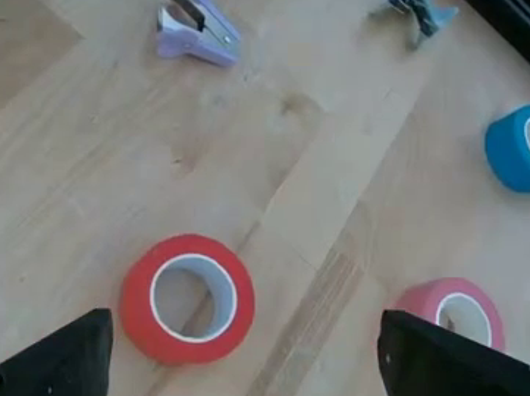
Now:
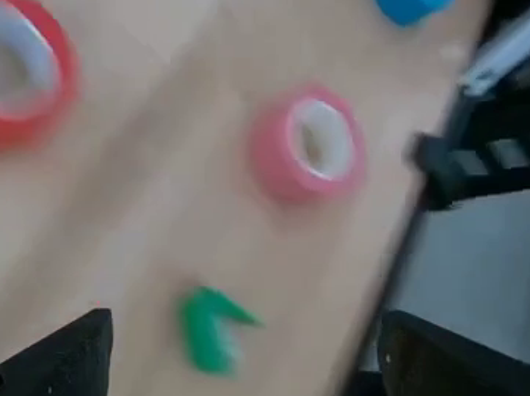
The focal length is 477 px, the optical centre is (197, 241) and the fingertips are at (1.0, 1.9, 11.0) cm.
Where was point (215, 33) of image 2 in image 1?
[353, 232]
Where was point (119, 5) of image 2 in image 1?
[277, 223]
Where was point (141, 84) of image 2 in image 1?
[300, 291]
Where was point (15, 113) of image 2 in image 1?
[203, 336]
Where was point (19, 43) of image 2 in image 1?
[212, 283]
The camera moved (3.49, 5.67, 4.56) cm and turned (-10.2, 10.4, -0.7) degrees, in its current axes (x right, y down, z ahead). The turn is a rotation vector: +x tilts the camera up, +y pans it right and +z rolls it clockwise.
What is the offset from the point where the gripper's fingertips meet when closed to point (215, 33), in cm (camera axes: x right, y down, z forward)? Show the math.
Same point in image 1: (353, 232)
Lens distortion: small
Without the rotation = (353, 232) rotated by (10.2, -10.4, 0.7) degrees = (264, 149)
Parallax in y = 149 - 33 = 116 px
Pixels from centre = 149 - 241 = -92 px
Depth = (focal length * move down - pixels from centre * move ahead) / parallax = (477 * 5.67 - (-92) * 4.56) / 116 = (2704.59 - (-419.52)) / 116 = 3124.11 / 116 = 26.9 cm
Right of the camera = (x - centre x) * depth / focal length = (215 - 197) * 26.9 / 477 = 1.0 cm
Down from the camera = (y - centre y) * depth / focal length = (33 - 241) * 26.9 / 477 = -11.7 cm
From the fingertips = (right, down, depth) - fingertips = (1.0, -11.7, 26.9) - (1.0, 1.9, 11.0) = (0.0, -13.6, 15.9) cm
If I closed now, would that point be between the fingertips? no
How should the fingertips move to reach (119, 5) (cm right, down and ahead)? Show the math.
Same point in image 1: (277, 223)
Lens distortion: small
Without the rotation = (277, 223) rotated by (10.2, -10.4, 0.7) degrees = (191, 138)
Parallax in y = 138 - 5 = 133 px
Pixels from centre = 138 - 241 = -103 px
Depth = (focal length * move down - pixels from centre * move ahead) / parallax = (477 * 5.67 - (-103) * 4.56) / 133 = (2704.59 - (-469.68)) / 133 = 3174.27 / 133 = 23.9 cm
Right of the camera = (x - centre x) * depth / focal length = (119 - 197) * 23.9 / 477 = -3.9 cm
Down from the camera = (y - centre y) * depth / focal length = (5 - 241) * 23.9 / 477 = -11.8 cm
From the fingertips = (right, down, depth) - fingertips = (-3.9, -11.8, 23.9) - (1.0, 1.9, 11.0) = (-4.9, -13.7, 12.9) cm
If I closed now, would that point be between the fingertips? no
